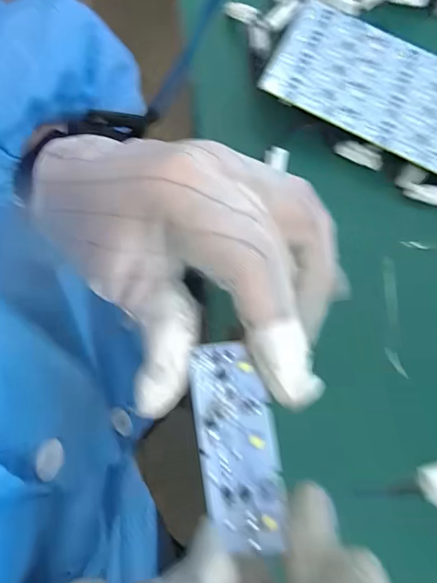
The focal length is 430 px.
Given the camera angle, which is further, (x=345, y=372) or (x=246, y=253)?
(x=345, y=372)

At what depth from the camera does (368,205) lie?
29.2cm

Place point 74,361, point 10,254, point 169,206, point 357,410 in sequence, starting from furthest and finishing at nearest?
point 357,410
point 74,361
point 10,254
point 169,206

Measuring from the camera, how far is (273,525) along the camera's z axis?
0.485 ft

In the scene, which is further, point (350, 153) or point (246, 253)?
point (350, 153)

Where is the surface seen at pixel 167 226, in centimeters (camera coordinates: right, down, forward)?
(-1.8, -2.2, 13.7)

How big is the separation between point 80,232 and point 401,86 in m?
0.25

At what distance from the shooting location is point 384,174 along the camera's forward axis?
0.29 metres

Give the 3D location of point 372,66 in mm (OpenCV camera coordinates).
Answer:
(100, -153, 290)

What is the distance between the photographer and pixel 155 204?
0.14 meters

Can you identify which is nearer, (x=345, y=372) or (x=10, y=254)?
(x=10, y=254)

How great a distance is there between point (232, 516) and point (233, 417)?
0.101 feet

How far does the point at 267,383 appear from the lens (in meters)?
0.14

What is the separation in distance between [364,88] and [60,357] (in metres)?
0.25

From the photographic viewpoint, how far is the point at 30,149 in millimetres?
180

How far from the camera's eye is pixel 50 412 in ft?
0.73

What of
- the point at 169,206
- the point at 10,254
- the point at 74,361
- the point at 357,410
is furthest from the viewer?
the point at 357,410

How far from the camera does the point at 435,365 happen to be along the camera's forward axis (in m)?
0.27

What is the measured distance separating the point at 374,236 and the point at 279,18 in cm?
16.8

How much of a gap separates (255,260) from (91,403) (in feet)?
0.58

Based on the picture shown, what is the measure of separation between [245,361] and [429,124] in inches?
8.88

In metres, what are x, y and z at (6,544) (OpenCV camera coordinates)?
(-0.094, 0.108, 0.190)

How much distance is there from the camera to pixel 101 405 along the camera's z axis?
284mm
